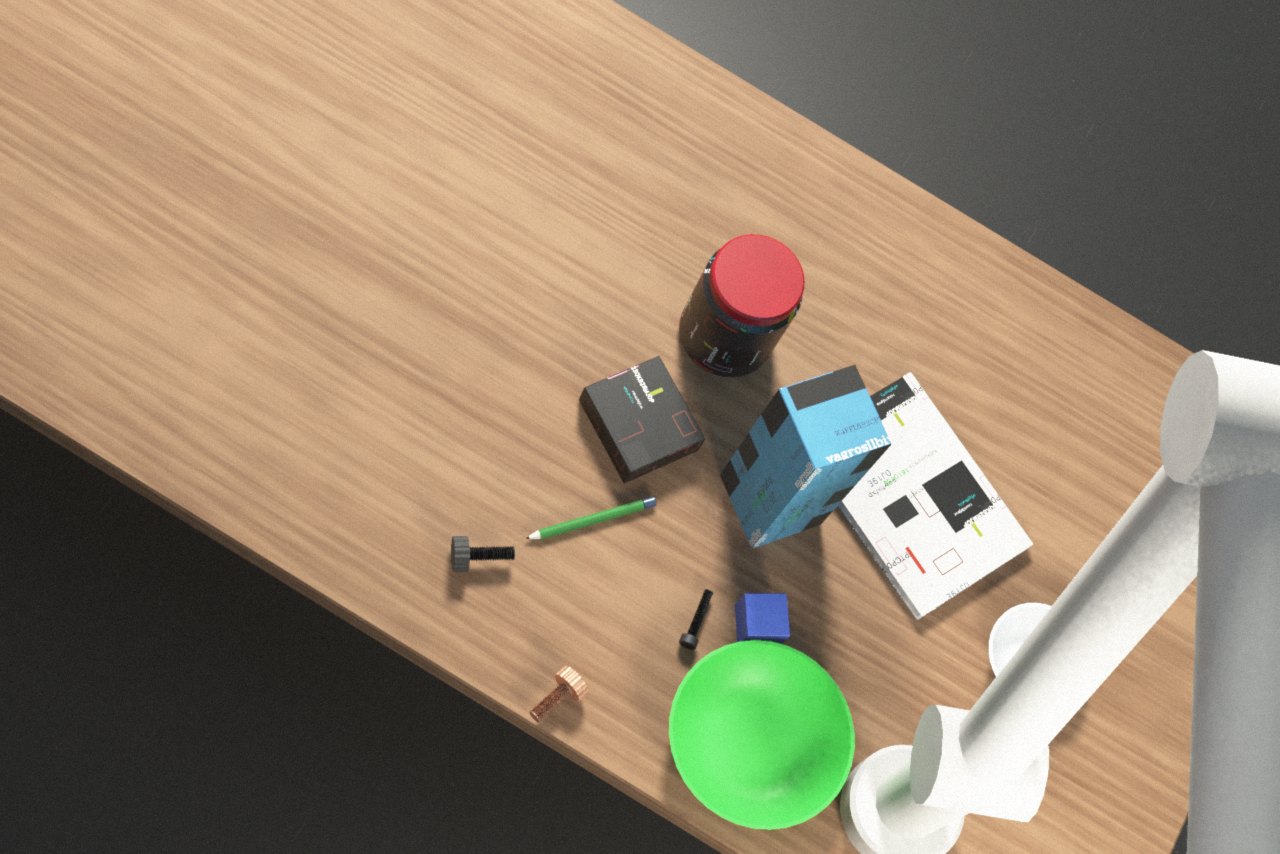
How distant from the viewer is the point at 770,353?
67.70 inches

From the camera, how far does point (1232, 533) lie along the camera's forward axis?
1.075 meters

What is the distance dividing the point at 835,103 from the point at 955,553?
3.365 ft

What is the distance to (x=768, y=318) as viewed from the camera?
1.625 meters

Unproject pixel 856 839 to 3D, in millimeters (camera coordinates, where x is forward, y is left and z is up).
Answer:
(1588, -172, -328)

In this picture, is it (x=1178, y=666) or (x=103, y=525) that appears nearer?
(x=1178, y=666)

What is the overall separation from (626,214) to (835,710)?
47.7 centimetres

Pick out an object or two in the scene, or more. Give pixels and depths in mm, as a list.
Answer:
- bolt (691, 634): 1630 mm
- jar (742, 305): 1624 mm

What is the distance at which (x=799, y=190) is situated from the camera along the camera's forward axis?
1814 millimetres

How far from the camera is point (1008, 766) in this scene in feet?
4.548

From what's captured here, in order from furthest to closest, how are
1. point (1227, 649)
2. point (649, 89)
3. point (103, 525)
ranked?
point (103, 525) > point (649, 89) > point (1227, 649)

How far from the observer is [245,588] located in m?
2.203

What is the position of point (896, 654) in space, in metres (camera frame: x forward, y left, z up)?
(1.671, -0.214, -0.190)

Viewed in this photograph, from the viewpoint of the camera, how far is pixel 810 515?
1.647 metres

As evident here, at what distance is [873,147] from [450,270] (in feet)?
3.261

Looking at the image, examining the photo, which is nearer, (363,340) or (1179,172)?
(363,340)

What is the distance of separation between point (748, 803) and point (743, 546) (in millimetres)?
218

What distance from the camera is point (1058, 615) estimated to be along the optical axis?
1.264 meters
